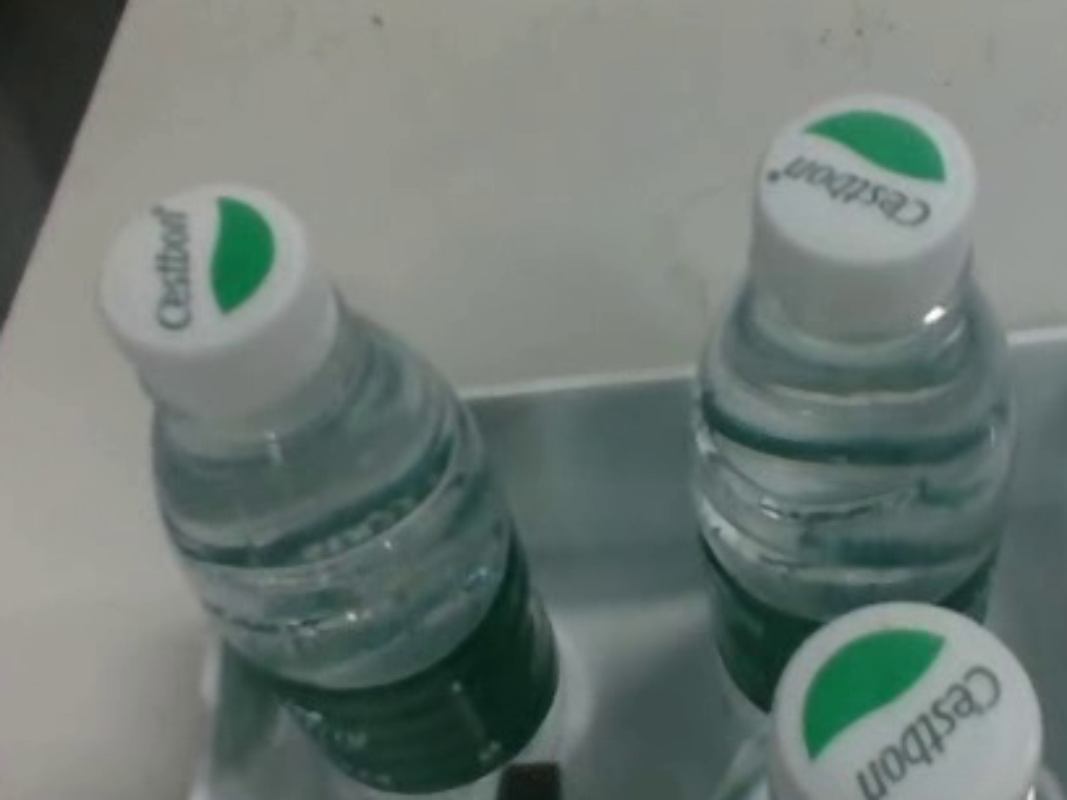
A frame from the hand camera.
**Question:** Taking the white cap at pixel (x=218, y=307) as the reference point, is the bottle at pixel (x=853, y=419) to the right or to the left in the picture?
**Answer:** Right

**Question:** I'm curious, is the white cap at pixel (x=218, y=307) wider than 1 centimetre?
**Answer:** Yes

